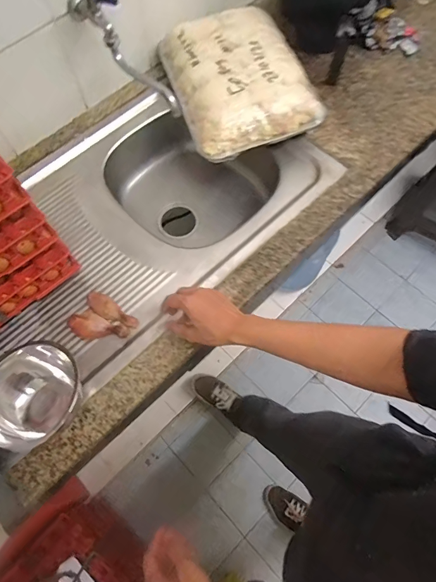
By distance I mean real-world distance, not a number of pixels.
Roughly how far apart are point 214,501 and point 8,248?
1163 mm

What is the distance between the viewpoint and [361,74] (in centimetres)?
92.9

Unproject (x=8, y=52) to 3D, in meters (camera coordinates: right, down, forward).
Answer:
(-0.394, -0.447, 0.686)

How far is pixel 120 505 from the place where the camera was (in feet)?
4.267

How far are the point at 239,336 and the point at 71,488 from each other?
3.283 feet

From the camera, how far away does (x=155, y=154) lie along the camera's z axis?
0.932 metres

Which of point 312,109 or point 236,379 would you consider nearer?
point 312,109

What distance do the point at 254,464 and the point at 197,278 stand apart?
0.915 metres

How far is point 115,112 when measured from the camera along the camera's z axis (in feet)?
2.943

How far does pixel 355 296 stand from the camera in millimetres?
1646

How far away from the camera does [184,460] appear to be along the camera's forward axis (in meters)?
1.356

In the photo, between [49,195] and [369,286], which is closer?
[49,195]

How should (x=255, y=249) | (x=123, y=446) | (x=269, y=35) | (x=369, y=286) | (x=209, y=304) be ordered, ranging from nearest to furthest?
(x=209, y=304) → (x=255, y=249) → (x=269, y=35) → (x=123, y=446) → (x=369, y=286)

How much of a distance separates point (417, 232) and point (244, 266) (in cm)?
134.0

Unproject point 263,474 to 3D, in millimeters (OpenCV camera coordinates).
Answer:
(165, 669, 1333)

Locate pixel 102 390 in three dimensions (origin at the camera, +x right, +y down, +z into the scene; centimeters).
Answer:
(-20.2, 17.5, 63.5)

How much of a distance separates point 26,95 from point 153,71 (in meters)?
0.323

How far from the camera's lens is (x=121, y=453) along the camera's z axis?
134.6 centimetres

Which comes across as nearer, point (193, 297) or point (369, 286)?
point (193, 297)

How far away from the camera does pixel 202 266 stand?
29.52 inches

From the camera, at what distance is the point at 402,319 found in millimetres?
1601

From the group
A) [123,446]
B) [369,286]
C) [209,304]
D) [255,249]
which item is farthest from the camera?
[369,286]

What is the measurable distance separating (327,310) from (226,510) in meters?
0.903
